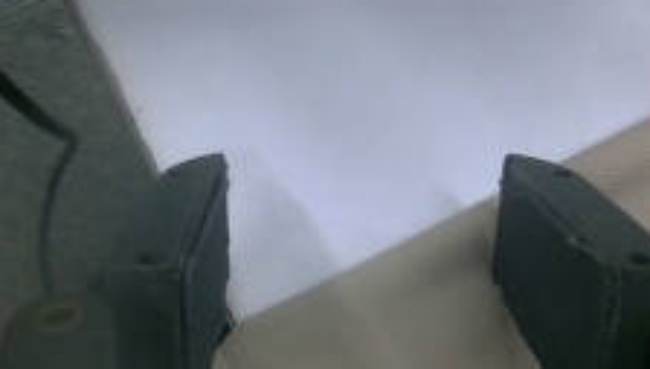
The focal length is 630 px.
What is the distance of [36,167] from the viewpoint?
93.0cm

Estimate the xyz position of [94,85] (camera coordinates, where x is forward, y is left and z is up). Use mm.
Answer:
(999, 372, 159)

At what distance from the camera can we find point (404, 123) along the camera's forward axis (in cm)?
12.8

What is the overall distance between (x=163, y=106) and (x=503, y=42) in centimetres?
7.6

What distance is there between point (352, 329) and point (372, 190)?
3.0cm

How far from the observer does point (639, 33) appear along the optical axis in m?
0.146

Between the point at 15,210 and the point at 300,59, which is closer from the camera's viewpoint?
the point at 300,59

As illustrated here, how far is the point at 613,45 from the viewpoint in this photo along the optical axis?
14.3cm

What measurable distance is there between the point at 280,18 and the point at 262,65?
0.051 feet

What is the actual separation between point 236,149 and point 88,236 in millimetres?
825

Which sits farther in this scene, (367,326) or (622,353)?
(367,326)

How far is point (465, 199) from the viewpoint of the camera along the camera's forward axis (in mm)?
117

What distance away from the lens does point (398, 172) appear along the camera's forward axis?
0.121 m

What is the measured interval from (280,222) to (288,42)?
4.8cm

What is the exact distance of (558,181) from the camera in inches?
3.54

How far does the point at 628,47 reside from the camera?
0.143 m

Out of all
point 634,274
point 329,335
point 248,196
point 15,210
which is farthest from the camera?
point 15,210

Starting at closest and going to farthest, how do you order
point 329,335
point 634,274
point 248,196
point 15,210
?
point 634,274
point 329,335
point 248,196
point 15,210

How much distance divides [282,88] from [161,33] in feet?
0.107

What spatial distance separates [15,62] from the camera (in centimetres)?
101.1

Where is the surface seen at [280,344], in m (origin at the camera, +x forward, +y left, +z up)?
(0.096, 0.007, -0.024)

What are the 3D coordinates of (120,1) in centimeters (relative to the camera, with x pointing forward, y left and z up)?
(14.7, 4.9, 4.4)

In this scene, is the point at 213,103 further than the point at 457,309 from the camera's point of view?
Yes
